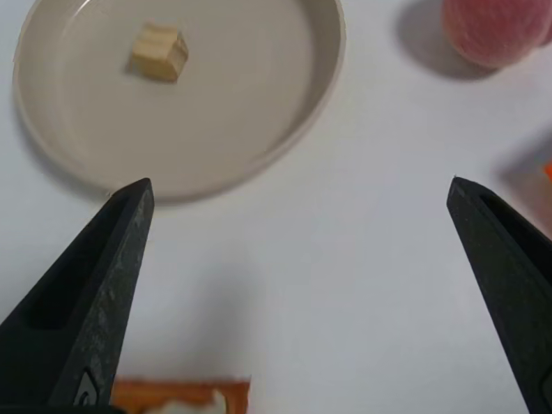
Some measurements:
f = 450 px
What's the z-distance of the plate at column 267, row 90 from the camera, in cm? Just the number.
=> 30.3
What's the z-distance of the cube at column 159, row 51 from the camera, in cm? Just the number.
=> 28.8
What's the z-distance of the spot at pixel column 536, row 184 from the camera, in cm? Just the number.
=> 27.1
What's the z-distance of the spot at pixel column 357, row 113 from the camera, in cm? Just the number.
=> 29.4
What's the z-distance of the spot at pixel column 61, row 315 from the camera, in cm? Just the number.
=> 7.8
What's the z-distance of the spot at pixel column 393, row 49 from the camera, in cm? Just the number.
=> 30.9
